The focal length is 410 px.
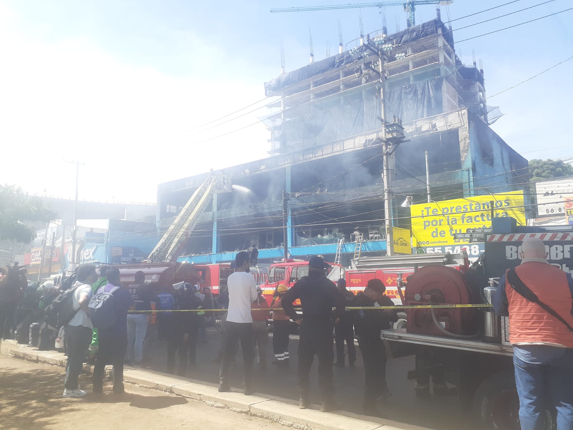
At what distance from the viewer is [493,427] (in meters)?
4.10

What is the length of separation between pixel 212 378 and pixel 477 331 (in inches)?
186

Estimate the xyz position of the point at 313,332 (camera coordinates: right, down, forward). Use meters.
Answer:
(0.32, 1.41, 4.95)

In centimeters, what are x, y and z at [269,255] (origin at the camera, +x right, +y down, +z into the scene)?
(-154, 361, 3653)

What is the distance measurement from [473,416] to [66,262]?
5621 centimetres

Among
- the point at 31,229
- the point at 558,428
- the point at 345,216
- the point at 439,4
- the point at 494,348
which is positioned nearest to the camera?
the point at 558,428

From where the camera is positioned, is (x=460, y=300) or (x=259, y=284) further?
(x=259, y=284)

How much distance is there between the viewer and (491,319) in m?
4.30

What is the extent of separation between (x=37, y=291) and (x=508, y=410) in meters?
11.4

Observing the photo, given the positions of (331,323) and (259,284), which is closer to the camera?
(331,323)

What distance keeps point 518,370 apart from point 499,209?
14.8m

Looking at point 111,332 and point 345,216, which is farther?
point 345,216

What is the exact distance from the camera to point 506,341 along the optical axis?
402 centimetres

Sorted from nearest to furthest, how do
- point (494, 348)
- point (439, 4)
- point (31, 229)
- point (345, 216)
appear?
point (494, 348) → point (31, 229) → point (345, 216) → point (439, 4)

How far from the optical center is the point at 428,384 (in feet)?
20.6

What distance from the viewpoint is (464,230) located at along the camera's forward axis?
19.2m

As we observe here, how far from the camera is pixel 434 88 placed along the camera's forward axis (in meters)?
41.2

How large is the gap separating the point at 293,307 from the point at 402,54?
47.9m

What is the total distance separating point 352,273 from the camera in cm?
1339

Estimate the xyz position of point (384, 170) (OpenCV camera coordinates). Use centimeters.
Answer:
(428, -196, 1806)

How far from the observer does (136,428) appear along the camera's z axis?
4547 mm

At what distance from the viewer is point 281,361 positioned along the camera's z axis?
888 centimetres

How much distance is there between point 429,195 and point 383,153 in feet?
24.0
